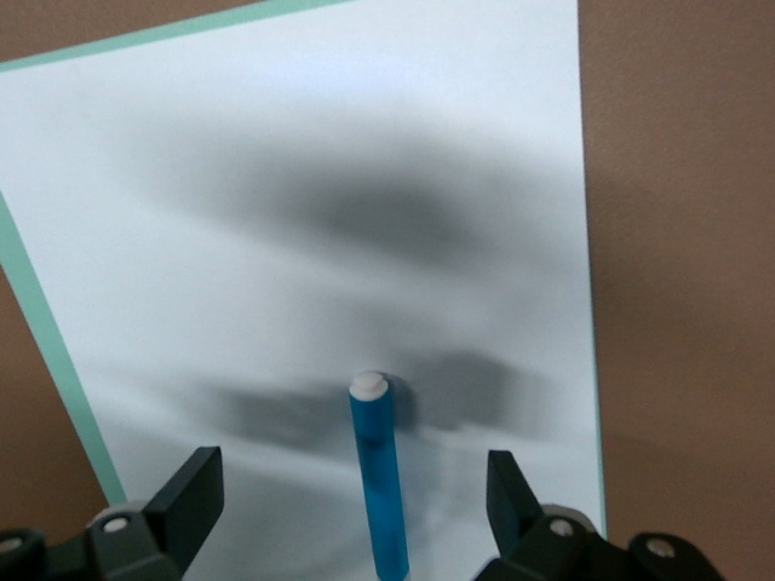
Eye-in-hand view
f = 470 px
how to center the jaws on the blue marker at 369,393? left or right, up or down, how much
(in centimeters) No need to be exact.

About 0 centimetres to the right and 2 centimetres up.

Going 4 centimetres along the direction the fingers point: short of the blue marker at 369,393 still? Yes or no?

no

